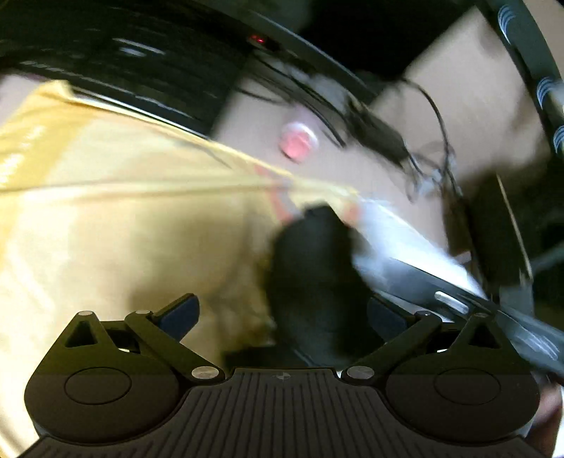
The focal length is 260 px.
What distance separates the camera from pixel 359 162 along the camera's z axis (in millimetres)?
353

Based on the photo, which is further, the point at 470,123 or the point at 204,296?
the point at 470,123

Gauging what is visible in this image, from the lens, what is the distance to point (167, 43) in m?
0.19

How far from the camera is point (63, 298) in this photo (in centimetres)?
12.0

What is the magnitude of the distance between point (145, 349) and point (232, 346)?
10.8 cm

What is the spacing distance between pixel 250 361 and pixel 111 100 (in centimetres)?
24.0

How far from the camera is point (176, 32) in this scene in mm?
191

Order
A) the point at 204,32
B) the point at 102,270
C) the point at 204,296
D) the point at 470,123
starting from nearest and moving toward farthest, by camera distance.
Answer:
the point at 102,270 → the point at 204,296 → the point at 204,32 → the point at 470,123

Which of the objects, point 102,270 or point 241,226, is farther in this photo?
point 241,226

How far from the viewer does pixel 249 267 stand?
203 mm

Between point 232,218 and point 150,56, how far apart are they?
0.17m

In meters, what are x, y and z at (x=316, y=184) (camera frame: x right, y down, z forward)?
(0.034, -0.050, 0.269)

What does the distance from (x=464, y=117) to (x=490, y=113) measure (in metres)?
0.06

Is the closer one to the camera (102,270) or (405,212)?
(102,270)

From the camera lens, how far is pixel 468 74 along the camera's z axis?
29.3 centimetres

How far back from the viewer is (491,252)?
0.33 m

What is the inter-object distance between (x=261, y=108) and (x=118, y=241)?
0.712ft

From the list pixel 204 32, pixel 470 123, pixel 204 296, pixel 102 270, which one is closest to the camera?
pixel 102 270

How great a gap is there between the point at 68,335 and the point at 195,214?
14.1 cm

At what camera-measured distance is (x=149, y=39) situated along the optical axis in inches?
7.06

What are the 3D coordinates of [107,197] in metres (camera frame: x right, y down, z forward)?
(-0.125, -0.026, 0.157)

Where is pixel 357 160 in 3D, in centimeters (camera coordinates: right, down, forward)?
(10.5, -10.2, 35.2)

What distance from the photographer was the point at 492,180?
1.141 feet
